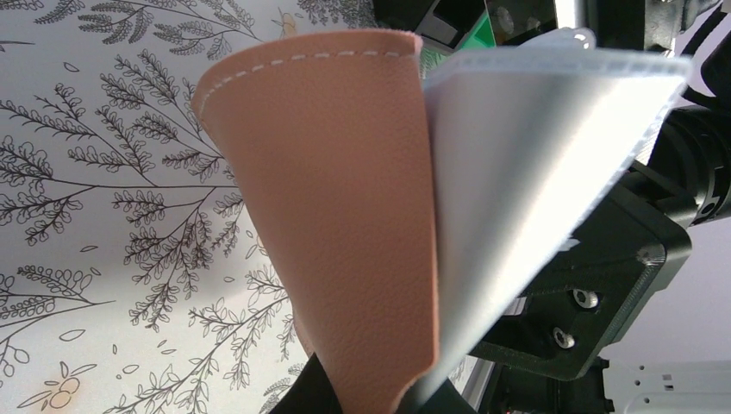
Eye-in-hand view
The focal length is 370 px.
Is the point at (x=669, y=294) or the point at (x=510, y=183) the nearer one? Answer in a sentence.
Of the point at (x=669, y=294) and the point at (x=510, y=183), nearest the camera position is the point at (x=510, y=183).

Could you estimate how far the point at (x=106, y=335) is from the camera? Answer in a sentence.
By my estimate, the point at (x=106, y=335) is 126 millimetres from the camera.

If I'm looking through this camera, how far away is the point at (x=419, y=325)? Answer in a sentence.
The estimated depth of the point at (x=419, y=325) from the camera is 65 millimetres.

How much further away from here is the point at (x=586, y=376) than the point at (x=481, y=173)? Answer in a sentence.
The additional distance from the camera to the point at (x=586, y=376), beyond the point at (x=481, y=173), is 395 millimetres.

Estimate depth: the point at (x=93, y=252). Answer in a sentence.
The point at (x=93, y=252) is at a depth of 124 millimetres.

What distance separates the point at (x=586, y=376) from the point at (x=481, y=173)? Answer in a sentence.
The point at (x=586, y=376) and the point at (x=481, y=173) are 517 millimetres apart.

